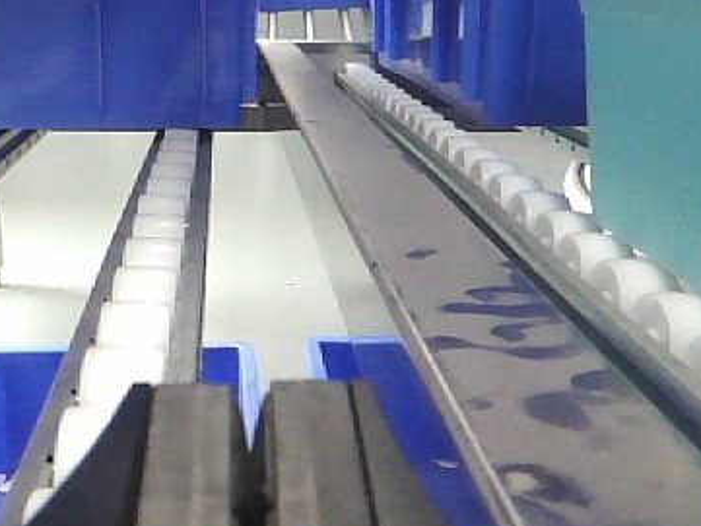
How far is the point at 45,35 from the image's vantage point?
0.569 m

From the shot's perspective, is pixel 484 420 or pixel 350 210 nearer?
pixel 484 420

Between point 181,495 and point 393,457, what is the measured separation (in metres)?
0.022

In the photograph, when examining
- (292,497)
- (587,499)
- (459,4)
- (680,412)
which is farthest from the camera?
(459,4)

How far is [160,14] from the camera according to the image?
575mm

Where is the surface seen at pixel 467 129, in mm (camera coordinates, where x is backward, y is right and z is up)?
(-661, 79, 91)

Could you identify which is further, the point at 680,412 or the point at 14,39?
the point at 14,39

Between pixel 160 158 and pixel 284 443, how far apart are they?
1.565 ft

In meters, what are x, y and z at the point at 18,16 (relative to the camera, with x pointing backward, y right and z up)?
(-0.561, -0.202, 0.150)

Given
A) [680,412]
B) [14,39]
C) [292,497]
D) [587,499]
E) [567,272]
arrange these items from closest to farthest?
[292,497] < [587,499] < [680,412] < [567,272] < [14,39]

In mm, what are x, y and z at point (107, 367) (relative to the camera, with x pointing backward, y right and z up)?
(-290, -73, -32)

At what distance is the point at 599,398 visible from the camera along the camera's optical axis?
0.829 feet

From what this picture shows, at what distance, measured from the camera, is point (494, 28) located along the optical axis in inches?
24.50

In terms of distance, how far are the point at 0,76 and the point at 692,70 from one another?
416 mm

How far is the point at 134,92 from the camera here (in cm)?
59.6

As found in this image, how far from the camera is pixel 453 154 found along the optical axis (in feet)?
1.880

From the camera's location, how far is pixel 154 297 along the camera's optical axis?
341 millimetres

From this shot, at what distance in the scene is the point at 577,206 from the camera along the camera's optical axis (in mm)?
454

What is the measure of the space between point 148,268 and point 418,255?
4.06 inches

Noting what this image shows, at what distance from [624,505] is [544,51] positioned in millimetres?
456

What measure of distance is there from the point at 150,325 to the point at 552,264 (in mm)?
168

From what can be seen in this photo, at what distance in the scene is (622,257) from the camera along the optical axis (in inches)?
15.27

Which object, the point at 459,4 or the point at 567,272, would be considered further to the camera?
the point at 459,4
